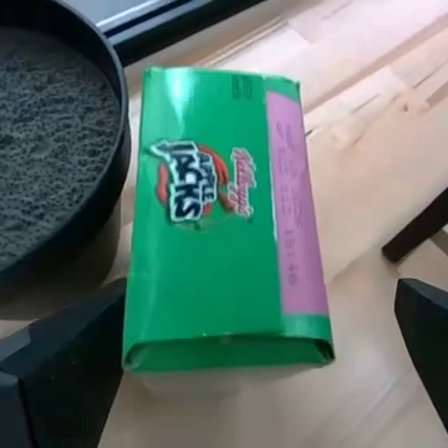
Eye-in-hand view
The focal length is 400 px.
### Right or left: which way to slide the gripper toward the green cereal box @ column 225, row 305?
Left.

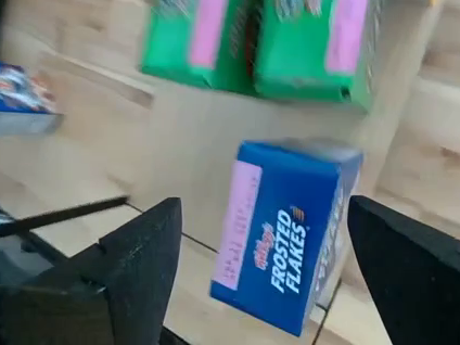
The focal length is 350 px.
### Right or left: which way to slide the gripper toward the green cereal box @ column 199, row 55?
Left.

